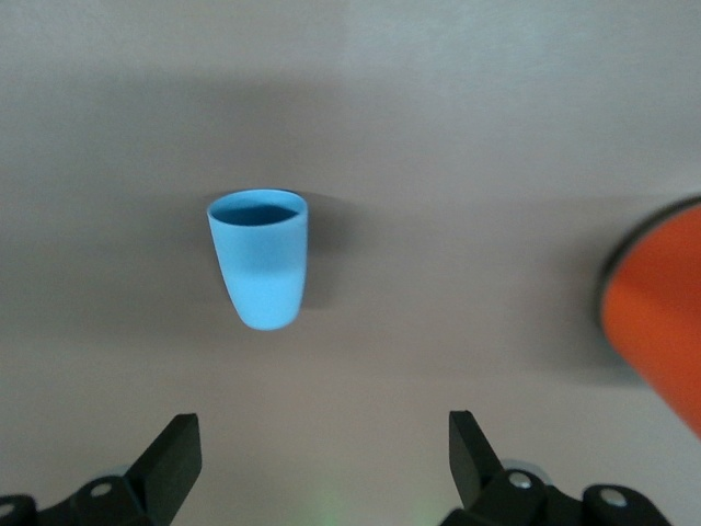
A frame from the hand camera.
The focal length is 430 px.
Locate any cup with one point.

(x=260, y=258)

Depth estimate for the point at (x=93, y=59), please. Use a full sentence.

Along the camera's viewing axis, the point at (x=93, y=59) is 0.324 metres out.

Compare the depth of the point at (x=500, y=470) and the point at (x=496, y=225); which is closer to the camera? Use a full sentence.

Of the point at (x=496, y=225) and the point at (x=500, y=470), the one nearer the lens is the point at (x=500, y=470).

